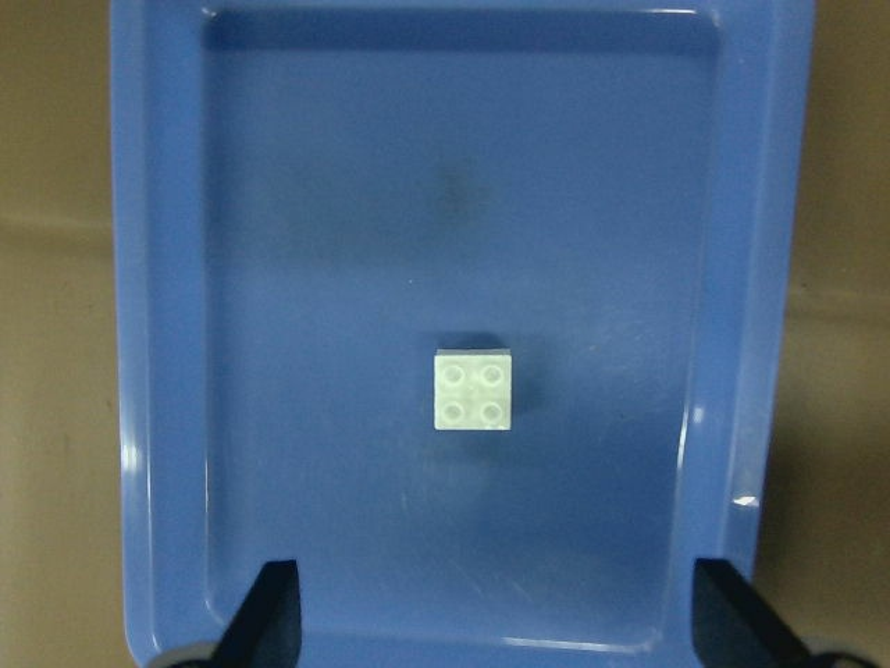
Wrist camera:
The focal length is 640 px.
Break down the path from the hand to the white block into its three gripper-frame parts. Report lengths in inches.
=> left by 0.0in, up by 0.9in, forward by 5.5in
